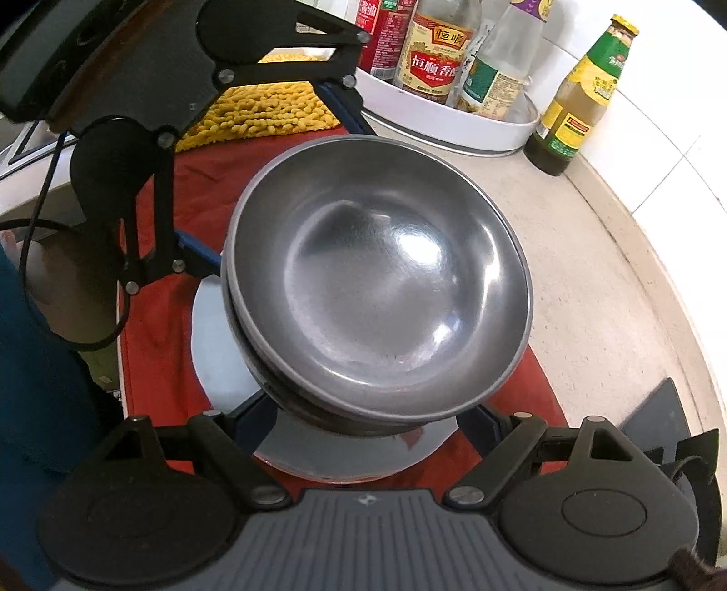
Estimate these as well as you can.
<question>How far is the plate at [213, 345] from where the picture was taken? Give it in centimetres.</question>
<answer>16.6 centimetres</answer>
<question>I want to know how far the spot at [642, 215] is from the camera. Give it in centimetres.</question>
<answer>31.6 centimetres</answer>
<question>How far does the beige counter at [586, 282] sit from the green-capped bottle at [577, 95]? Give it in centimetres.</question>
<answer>23.0 centimetres</answer>
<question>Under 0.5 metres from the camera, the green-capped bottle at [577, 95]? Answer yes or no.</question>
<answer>yes</answer>
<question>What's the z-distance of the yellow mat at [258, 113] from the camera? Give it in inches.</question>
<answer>11.5 inches</answer>
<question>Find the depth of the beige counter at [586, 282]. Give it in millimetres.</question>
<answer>303 millimetres</answer>
